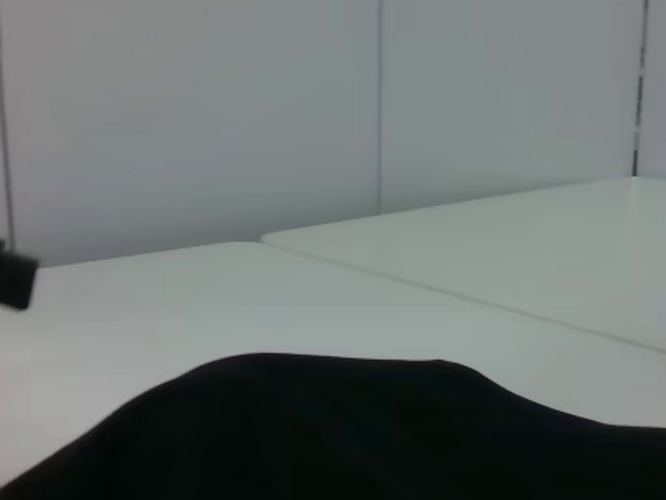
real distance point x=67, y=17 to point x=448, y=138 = 17.4 inches
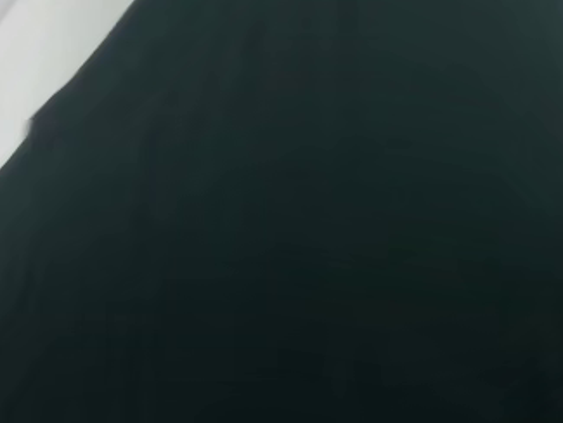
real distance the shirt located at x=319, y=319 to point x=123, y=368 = 6.1 inches
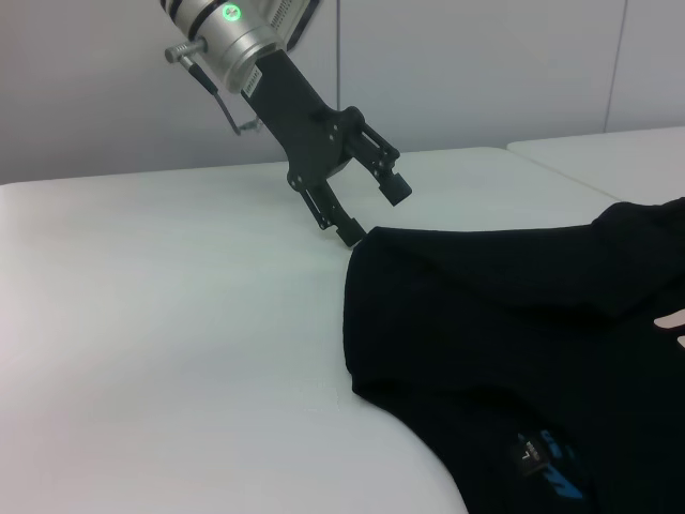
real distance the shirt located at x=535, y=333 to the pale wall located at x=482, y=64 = 20.0 inches
